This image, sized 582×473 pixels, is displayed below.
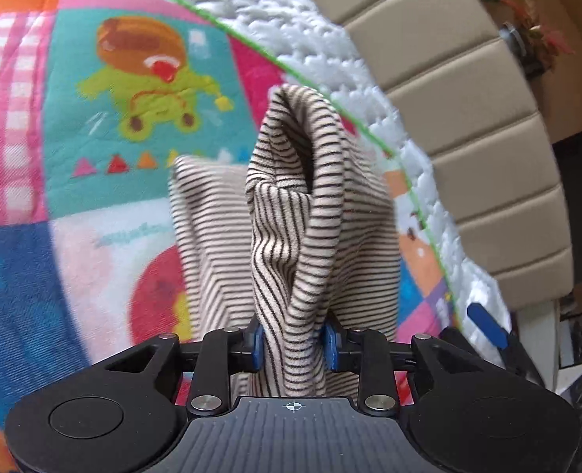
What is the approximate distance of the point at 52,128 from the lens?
13.3 centimetres

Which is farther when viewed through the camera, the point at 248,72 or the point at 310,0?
the point at 310,0

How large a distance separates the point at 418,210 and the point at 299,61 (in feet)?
1.026

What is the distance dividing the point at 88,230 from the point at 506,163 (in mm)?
745

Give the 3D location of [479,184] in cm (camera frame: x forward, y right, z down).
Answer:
(59.0, 44.6, -12.7)

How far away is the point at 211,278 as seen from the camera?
5.73 inches

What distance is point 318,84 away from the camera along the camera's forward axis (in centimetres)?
39.1

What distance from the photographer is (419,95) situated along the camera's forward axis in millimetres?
559

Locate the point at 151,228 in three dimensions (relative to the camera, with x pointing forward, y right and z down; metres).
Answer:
(0.172, -0.089, -0.006)

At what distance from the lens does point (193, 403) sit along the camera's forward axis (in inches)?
2.33

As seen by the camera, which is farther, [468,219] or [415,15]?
[468,219]

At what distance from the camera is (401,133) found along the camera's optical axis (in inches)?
22.89

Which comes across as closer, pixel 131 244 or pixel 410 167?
pixel 131 244

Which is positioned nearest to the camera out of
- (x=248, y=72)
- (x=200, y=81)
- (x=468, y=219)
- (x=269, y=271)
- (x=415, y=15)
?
(x=269, y=271)

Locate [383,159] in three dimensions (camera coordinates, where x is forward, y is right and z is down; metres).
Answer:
(0.443, 0.147, -0.123)

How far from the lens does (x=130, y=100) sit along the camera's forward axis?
0.179 m

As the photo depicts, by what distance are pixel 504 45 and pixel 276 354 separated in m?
0.728

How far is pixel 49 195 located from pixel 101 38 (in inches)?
5.73

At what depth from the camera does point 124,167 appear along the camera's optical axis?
16.7 centimetres

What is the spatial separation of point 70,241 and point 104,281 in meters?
0.031

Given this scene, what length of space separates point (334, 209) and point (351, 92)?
1.470ft

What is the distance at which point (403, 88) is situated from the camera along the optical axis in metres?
0.567

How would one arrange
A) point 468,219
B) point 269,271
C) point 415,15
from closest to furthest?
point 269,271 < point 415,15 < point 468,219
